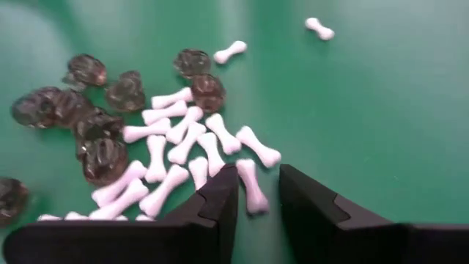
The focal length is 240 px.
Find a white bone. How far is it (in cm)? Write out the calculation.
Location: (152, 114)
Edges: (143, 118), (186, 106)
Span in the image = sqrt((186 - 143)^2 + (118 - 106)^2) = 45 px
True span: about 2.5 cm
Depth = focal length * true span / span in the image = 240 * 2.5 / 45 = 13.3 cm
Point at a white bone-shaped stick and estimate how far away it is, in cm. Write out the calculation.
Location: (269, 155)
Edges: (241, 128), (275, 162)
Span in the image = sqrt((275 - 241)^2 + (162 - 128)^2) = 48 px
True span: about 2.5 cm
Depth = focal length * true span / span in the image = 240 * 2.5 / 48 = 12.5 cm
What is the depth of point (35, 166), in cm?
11.8
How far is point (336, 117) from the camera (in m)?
0.134
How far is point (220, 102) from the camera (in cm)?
13.5
